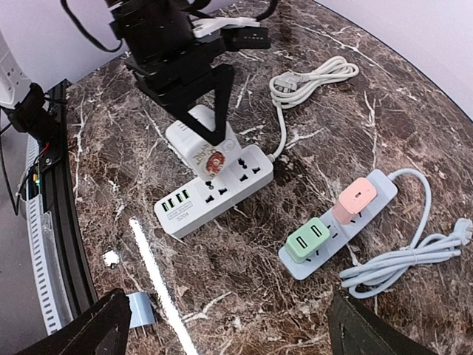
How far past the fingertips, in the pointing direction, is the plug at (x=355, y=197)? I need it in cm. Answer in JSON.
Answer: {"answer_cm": 14.6}
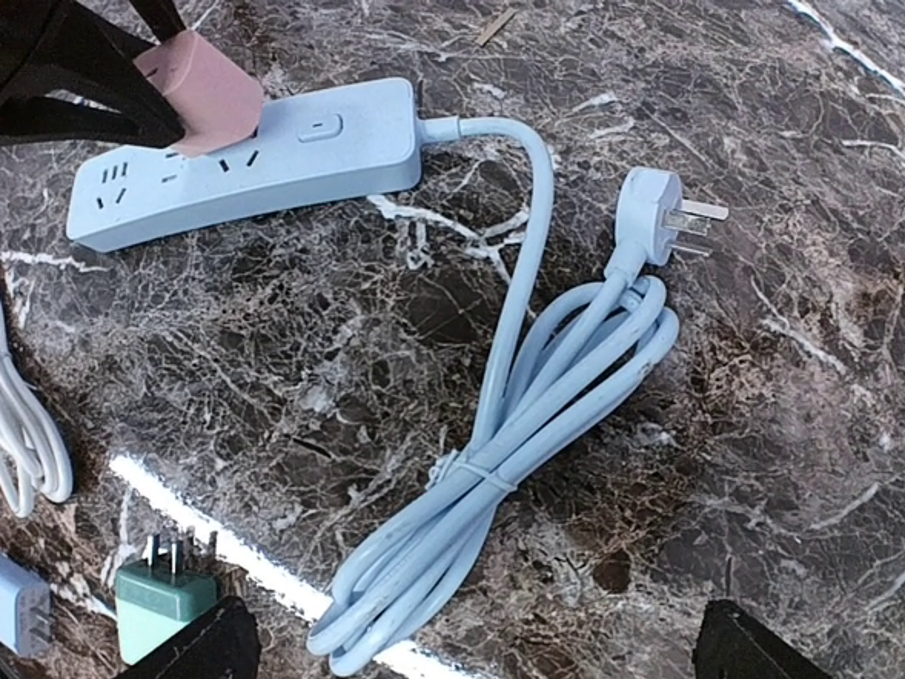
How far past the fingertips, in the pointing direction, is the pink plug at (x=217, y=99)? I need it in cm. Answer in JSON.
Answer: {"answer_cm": 11.4}
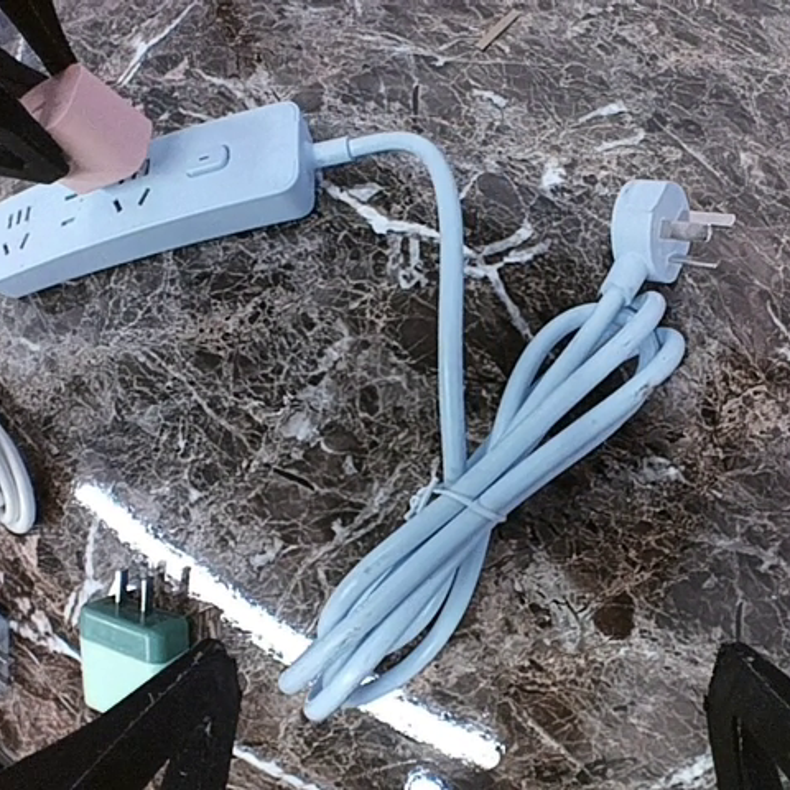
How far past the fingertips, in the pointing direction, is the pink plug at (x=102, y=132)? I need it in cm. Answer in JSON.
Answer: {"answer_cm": 11.2}
